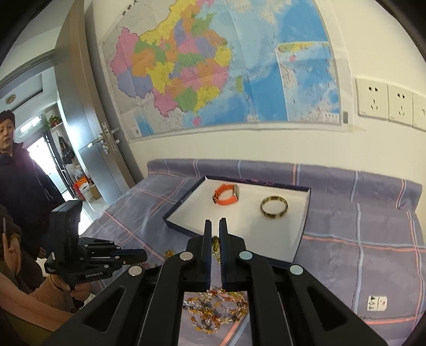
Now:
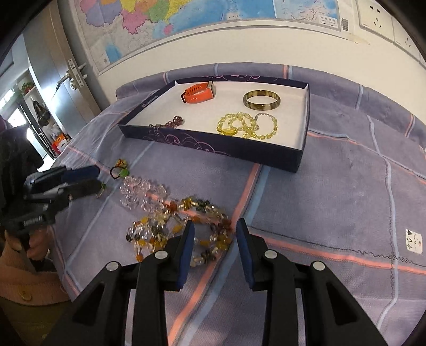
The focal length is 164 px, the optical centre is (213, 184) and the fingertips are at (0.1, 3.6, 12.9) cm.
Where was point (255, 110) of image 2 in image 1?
[268, 218]
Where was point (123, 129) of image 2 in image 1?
[167, 222]
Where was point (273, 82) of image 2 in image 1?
[283, 187]
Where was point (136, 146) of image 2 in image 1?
[181, 239]
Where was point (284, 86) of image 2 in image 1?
[292, 190]
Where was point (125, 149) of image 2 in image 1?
[170, 239]
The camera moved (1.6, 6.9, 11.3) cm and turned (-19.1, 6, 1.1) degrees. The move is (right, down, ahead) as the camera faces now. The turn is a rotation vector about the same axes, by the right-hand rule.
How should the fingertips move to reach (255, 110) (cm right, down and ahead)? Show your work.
Same point in image 1: (268, 218)
Lens distortion: too large to triangulate
Depth by eye: about 22.4 cm
Right of the camera: about 6.3 cm
Down from the camera: about -11.2 cm
Offset = (right, down, depth) - fingertips = (6.3, -11.2, 22.4) - (0.1, 3.6, 12.9) = (6.2, -14.8, 9.5) cm
Would the fingertips close on that exact spot? no
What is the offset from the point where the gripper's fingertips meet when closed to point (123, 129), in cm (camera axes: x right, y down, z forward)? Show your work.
Same point in image 1: (167, 222)
Lens distortion: too large to triangulate
Depth by eye: about 24.9 cm
Right of the camera: about -16.1 cm
Down from the camera: about -9.7 cm
Offset = (right, down, depth) - fingertips = (-16.1, -9.7, 24.9) - (0.1, 3.6, 12.9) = (-16.2, -13.3, 12.0) cm
Would the fingertips close on that exact spot? no
